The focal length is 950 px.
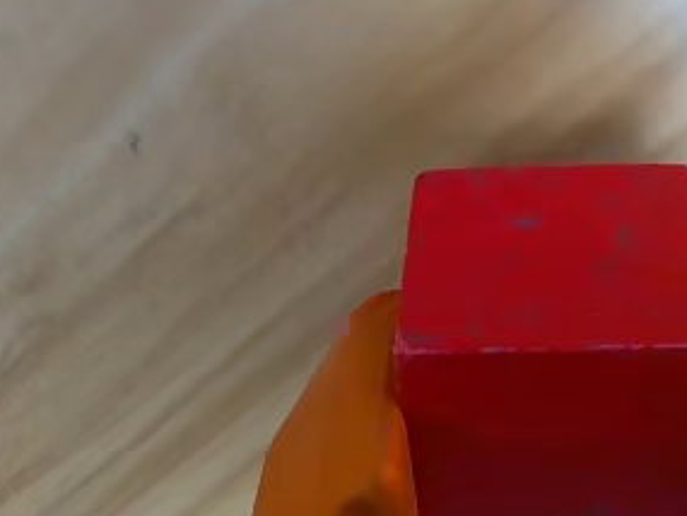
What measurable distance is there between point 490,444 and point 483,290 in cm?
1.8

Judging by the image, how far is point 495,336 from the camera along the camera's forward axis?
10.5 cm

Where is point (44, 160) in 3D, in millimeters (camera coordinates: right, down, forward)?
(-46, -15, 158)

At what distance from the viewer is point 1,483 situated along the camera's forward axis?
0.197 metres

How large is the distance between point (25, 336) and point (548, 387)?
4.18 inches

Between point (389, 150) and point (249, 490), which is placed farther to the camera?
point (249, 490)

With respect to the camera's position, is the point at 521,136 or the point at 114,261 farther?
the point at 114,261

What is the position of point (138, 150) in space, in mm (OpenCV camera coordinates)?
(-31, -17, 155)

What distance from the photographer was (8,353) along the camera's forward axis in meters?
0.179

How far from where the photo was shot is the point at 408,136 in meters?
0.148

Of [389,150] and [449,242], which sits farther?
[389,150]

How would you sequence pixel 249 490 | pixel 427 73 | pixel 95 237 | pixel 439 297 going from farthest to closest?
pixel 249 490
pixel 95 237
pixel 427 73
pixel 439 297

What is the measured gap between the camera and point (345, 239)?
0.160m

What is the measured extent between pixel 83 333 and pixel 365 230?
5.5 centimetres

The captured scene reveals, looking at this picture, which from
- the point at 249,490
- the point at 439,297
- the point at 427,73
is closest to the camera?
the point at 439,297

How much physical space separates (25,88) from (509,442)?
0.091 metres

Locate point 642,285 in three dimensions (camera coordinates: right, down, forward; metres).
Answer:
(0.035, 0.003, 0.108)

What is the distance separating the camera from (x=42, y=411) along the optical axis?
0.610 feet

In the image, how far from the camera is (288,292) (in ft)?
0.546

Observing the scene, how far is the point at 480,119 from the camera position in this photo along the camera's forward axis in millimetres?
145

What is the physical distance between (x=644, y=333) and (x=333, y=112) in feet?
0.214

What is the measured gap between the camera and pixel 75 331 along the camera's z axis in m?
0.175
